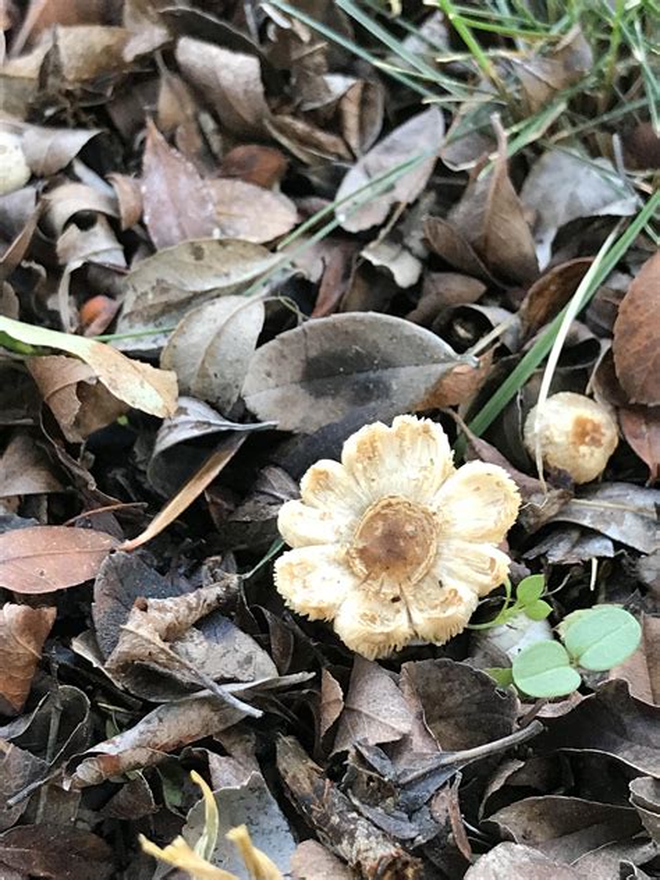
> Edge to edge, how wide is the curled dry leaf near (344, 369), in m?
0.02
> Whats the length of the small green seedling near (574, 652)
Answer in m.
0.03
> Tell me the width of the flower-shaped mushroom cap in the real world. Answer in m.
0.05
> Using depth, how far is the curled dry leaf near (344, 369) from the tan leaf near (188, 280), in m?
0.05
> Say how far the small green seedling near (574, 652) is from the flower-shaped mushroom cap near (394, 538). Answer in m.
0.04
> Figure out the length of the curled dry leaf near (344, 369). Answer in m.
0.05
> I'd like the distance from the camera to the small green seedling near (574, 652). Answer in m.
0.28
